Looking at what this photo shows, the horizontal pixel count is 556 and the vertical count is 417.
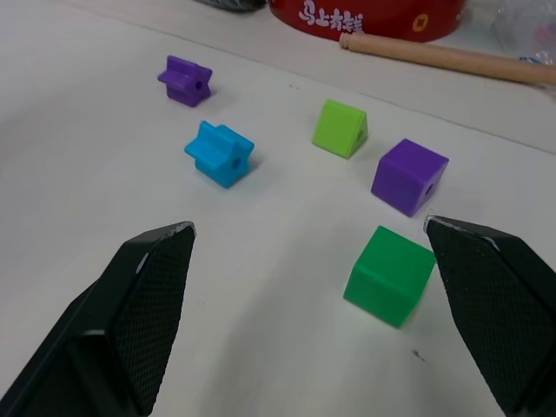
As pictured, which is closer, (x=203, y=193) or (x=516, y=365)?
(x=516, y=365)

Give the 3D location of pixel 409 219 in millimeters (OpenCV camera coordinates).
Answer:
(76, 8, 197)

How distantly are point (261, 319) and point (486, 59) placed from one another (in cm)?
32.5

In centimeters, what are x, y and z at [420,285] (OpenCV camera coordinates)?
(5.6, 3.2, 13.4)

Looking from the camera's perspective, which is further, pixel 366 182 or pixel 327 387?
pixel 366 182

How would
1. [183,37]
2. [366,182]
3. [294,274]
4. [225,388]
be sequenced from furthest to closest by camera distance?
[183,37] → [366,182] → [294,274] → [225,388]

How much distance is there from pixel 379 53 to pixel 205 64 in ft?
0.581

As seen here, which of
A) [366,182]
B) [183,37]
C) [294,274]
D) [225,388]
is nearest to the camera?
[225,388]

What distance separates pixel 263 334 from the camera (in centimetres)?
14.8

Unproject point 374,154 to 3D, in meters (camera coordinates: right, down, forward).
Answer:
(0.067, -0.035, 0.237)

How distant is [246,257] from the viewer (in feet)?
0.576

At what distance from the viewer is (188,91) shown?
10.09 inches

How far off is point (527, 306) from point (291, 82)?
277mm

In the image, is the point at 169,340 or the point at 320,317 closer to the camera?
the point at 169,340

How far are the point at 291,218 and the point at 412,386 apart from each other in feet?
0.328

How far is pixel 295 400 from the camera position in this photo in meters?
0.130

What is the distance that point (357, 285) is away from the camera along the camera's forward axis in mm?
146

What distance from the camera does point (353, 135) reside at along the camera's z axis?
0.221 meters

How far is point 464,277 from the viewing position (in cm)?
8.3

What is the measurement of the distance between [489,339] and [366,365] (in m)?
0.078

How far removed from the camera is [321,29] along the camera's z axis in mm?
377

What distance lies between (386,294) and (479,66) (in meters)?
0.291

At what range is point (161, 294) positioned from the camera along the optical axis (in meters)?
0.076
